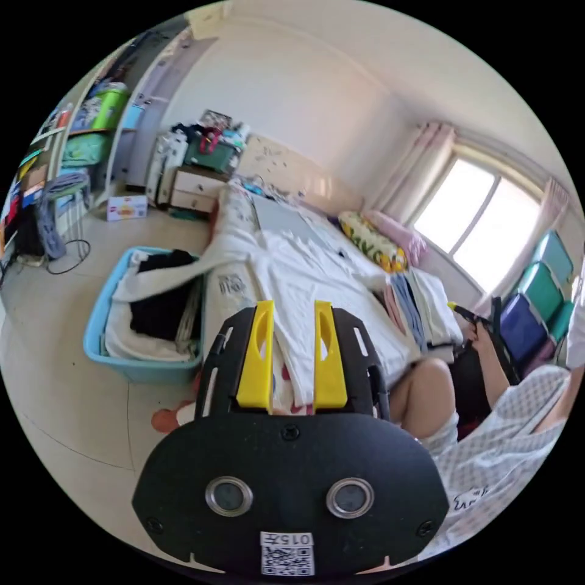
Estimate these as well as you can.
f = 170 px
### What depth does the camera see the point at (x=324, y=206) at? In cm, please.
Maybe 213.1 cm.

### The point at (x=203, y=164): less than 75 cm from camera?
No

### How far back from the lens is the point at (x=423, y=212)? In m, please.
That's 1.667 m.

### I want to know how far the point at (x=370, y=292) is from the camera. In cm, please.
Depth: 68.4 cm.

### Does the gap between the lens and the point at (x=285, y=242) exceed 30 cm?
Yes

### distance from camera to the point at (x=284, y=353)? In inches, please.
The camera is 10.6 in from the point at (x=284, y=353).

